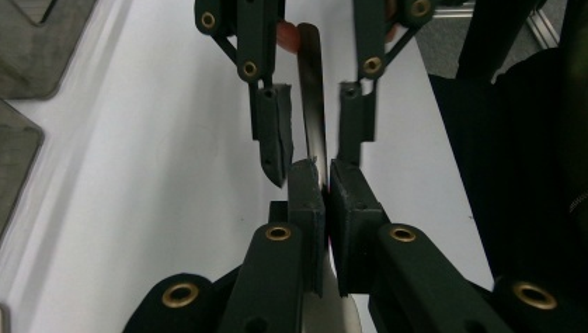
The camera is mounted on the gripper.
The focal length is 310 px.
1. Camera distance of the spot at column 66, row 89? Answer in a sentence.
In this image, the depth of the spot at column 66, row 89 is roughly 22 centimeters.
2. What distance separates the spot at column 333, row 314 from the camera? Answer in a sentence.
The spot at column 333, row 314 lies at roughly 9 centimeters from the camera.
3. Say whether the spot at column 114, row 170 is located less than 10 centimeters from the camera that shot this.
No.
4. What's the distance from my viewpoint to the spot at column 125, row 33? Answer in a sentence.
From where the picture was taken, the spot at column 125, row 33 is about 25 centimeters away.
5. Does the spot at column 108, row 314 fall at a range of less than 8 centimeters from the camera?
No.
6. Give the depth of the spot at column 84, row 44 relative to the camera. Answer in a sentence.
Measured from the camera, the spot at column 84, row 44 is 25 centimeters away.
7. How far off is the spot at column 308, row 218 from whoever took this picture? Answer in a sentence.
The spot at column 308, row 218 lies at roughly 7 centimeters from the camera.
